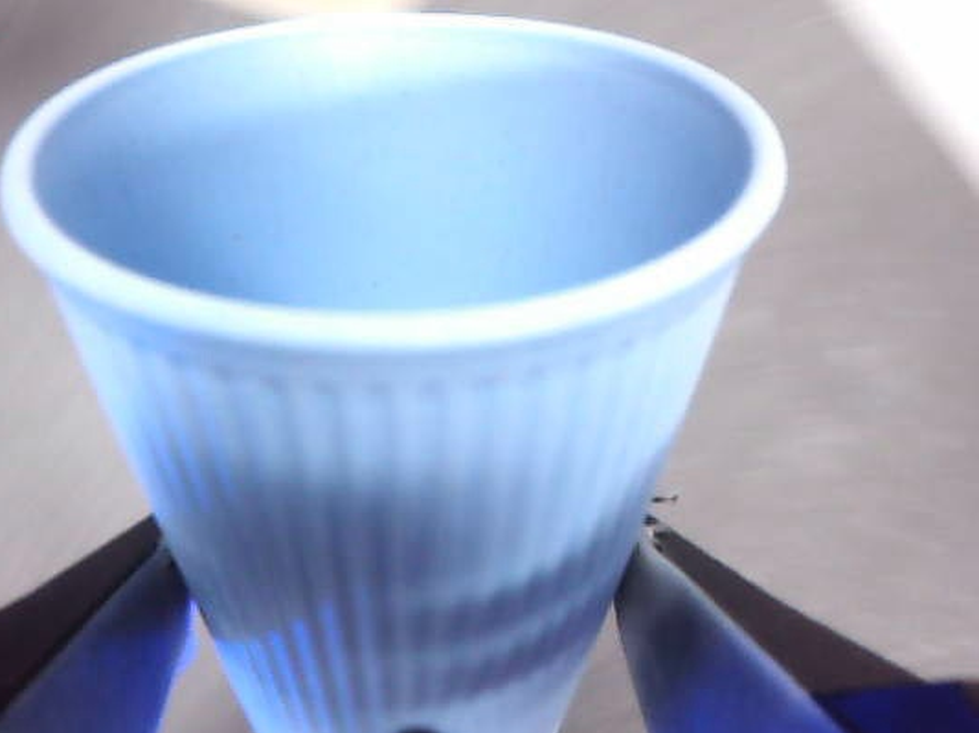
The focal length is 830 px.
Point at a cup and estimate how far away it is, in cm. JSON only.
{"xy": [393, 272], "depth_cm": 12.7}
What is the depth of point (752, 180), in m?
0.07
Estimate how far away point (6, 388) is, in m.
0.29
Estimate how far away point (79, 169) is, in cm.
9.1
